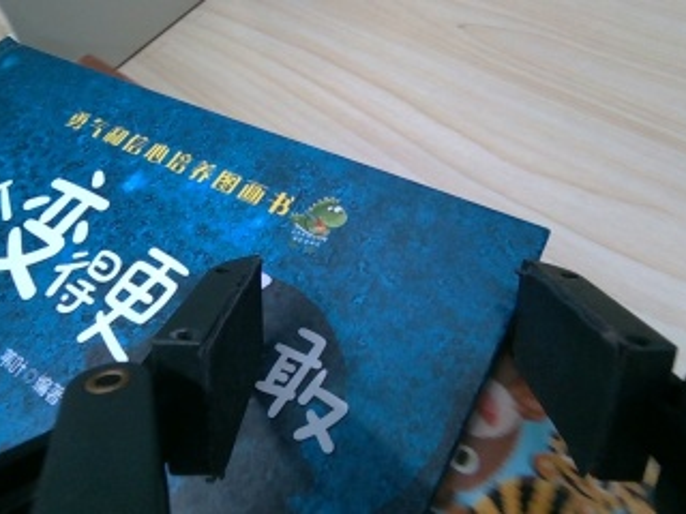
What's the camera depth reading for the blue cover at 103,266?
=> 11.2 centimetres
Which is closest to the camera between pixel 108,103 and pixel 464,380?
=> pixel 464,380
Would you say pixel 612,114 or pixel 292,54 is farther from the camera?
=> pixel 292,54
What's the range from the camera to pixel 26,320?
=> 10.3 centimetres
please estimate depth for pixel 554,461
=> 9.5 centimetres
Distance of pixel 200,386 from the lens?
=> 6.6 centimetres
